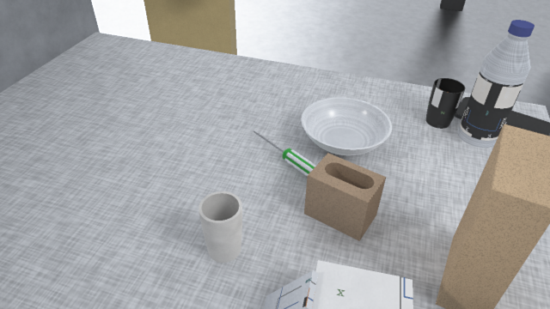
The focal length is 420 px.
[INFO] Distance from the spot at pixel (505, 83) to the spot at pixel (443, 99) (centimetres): 9.8
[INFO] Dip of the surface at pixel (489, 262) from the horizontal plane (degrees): 90
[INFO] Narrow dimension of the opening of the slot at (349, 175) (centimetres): 2.7
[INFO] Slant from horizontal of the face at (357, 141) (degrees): 0
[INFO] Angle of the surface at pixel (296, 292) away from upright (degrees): 36
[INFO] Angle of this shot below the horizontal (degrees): 40
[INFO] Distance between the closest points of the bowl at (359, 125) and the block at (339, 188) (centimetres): 5.3
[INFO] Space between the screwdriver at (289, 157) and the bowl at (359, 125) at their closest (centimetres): 3.0
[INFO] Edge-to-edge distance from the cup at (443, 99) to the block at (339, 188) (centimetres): 24.4
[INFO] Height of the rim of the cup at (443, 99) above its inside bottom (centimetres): 6.9
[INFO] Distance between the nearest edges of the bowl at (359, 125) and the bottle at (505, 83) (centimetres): 12.8
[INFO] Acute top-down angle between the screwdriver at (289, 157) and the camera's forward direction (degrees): 43
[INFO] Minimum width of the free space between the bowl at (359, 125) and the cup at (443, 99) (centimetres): 8.9
